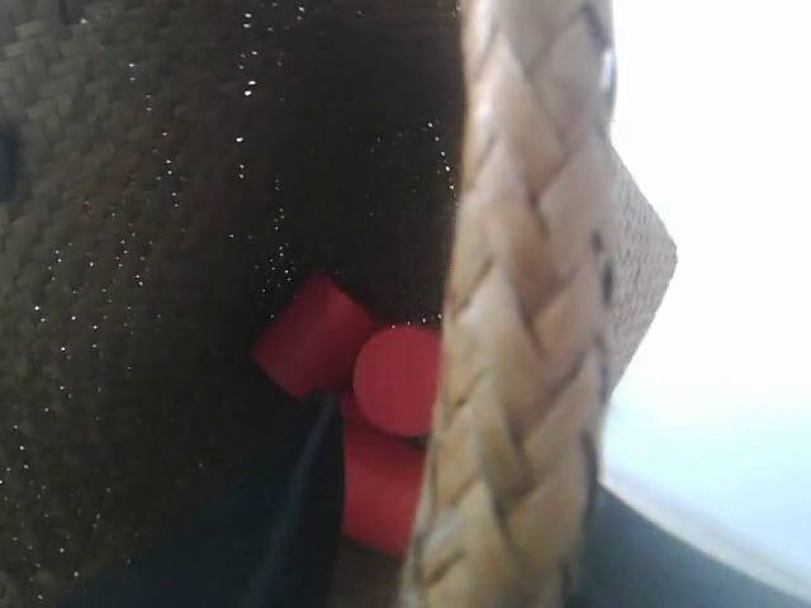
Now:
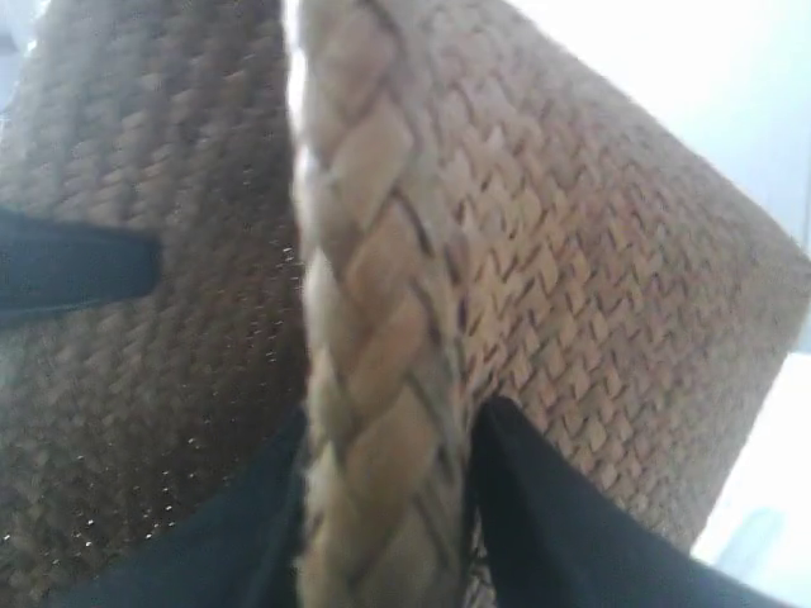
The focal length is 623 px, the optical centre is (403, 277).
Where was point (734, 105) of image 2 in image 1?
out of view
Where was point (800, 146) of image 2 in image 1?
out of view
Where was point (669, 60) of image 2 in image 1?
out of view
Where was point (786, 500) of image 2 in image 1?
[738, 162]
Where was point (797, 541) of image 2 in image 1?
[751, 203]
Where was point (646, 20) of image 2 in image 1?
out of view
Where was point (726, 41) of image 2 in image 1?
out of view
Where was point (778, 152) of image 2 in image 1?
out of view
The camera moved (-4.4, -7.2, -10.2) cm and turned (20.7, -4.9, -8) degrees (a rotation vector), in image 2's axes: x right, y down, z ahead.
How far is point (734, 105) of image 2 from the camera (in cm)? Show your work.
Same point in image 1: out of view, so can't triangulate
Depth by eye ≈ 92.1 cm
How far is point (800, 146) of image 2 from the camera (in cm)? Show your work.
Same point in image 1: out of view, so can't triangulate
Depth by eye ≈ 89.8 cm
